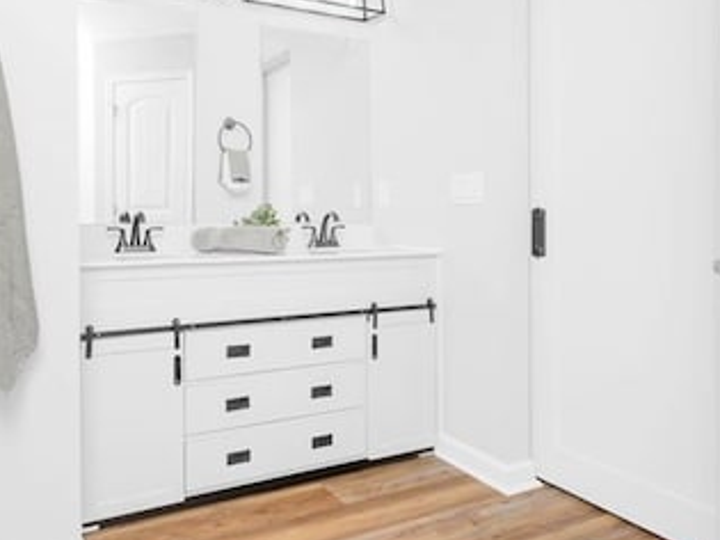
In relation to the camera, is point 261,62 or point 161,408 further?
point 261,62

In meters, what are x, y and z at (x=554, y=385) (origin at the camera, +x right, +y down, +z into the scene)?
(0.69, 0.42, 2.55)

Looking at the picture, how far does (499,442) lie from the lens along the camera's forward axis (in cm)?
256

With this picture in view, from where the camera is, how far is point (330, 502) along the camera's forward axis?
7.53 ft

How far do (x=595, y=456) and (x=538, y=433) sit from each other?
23 centimetres

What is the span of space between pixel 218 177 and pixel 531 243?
127cm

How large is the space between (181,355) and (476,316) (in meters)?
1.16

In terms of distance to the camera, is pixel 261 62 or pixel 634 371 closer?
pixel 634 371

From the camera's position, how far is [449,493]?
96.2 inches

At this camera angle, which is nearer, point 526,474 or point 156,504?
point 156,504

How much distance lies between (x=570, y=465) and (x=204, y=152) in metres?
1.83

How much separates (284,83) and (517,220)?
1.17m

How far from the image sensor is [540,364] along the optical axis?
259cm

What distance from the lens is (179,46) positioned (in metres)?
2.46

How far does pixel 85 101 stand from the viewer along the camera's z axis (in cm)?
219

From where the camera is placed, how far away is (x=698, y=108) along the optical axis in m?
2.00

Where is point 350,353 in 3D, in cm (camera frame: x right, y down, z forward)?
(-6, 32, 253)

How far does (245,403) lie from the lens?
7.45 ft

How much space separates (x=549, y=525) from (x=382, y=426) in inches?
26.2

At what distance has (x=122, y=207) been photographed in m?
2.34

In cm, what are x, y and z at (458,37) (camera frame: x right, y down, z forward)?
(38, -95, 260)
